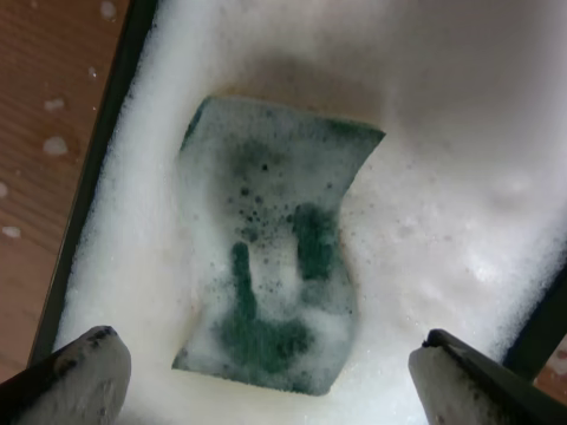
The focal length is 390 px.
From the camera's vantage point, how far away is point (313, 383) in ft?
0.59

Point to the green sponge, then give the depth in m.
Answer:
(273, 247), 0.160 m

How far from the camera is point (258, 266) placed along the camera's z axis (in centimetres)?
16.2

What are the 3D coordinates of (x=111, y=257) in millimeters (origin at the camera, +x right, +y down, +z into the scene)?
(-86, 23, 187)

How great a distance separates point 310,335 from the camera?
0.17 metres

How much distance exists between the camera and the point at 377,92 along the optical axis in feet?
0.53

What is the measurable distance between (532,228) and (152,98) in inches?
7.04

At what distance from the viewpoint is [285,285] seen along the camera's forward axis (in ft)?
0.54

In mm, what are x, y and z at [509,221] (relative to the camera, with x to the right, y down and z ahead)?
(101, 4, 174)

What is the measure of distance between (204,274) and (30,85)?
0.12 metres

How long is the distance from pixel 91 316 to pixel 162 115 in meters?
0.11

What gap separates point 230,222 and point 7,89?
0.403 feet

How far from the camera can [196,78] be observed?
0.16m

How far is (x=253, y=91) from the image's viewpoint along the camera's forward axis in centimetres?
16.4

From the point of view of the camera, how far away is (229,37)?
0.518ft

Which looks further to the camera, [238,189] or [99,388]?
[238,189]

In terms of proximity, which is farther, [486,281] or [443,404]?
[486,281]
